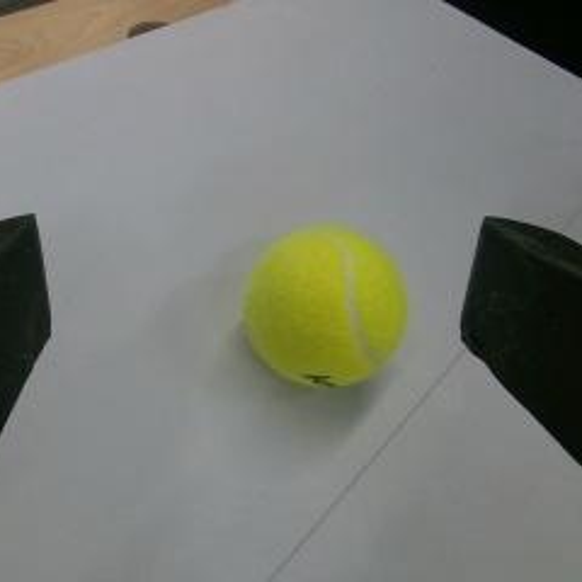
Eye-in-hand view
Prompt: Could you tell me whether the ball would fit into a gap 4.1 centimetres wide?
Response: no

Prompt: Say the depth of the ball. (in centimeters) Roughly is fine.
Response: 19 centimetres

